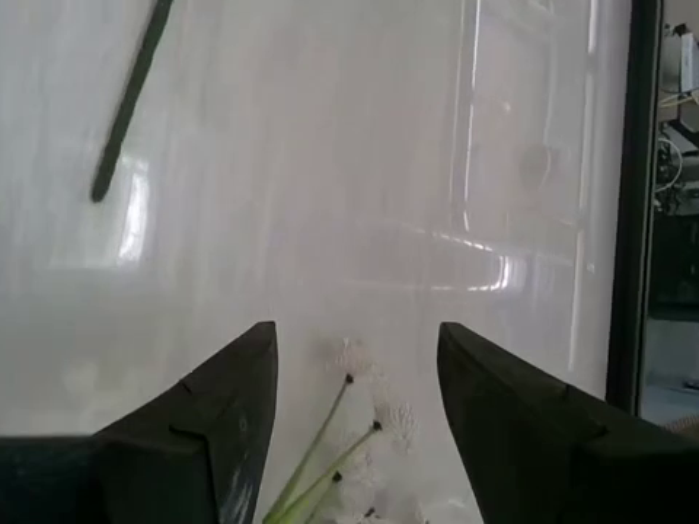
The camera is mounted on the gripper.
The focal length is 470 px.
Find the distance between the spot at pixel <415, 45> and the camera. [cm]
24.2 cm

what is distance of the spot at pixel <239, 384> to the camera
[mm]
71 mm

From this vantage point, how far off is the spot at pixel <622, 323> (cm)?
38.5 cm

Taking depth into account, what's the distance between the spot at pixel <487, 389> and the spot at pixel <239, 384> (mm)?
42 mm

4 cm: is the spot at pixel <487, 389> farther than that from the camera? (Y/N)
Y

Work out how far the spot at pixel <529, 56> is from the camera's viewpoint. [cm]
31.2 cm

